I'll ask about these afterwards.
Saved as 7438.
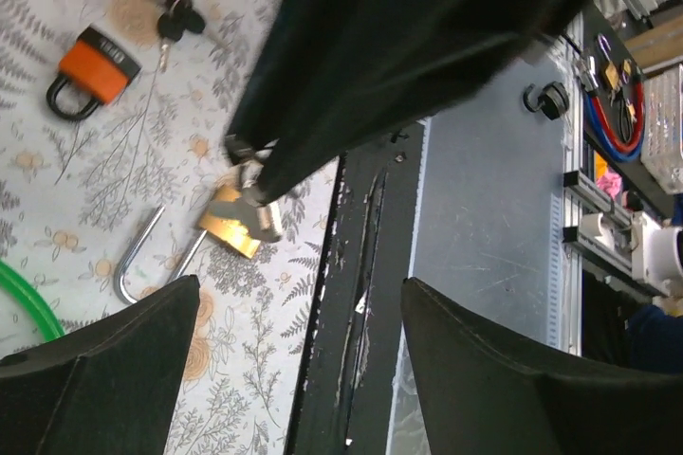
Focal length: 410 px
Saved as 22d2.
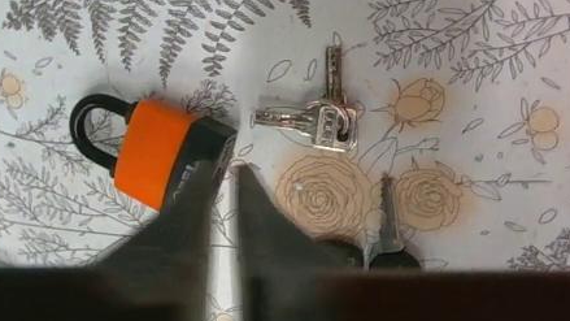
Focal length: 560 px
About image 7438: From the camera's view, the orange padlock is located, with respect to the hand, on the left.
